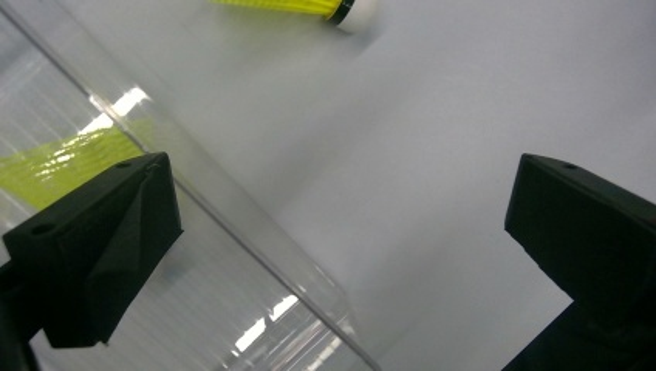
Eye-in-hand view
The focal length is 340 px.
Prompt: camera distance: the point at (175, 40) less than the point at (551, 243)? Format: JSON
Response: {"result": false}

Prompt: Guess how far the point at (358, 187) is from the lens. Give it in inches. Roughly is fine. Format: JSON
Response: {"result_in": 8}

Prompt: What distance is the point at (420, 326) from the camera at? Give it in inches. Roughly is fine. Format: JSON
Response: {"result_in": 8}

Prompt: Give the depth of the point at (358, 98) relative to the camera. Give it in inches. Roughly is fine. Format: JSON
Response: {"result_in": 8}

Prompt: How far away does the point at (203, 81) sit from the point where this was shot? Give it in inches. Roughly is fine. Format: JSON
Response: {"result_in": 7}

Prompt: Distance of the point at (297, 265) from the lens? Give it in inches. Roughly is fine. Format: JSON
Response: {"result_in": 8}

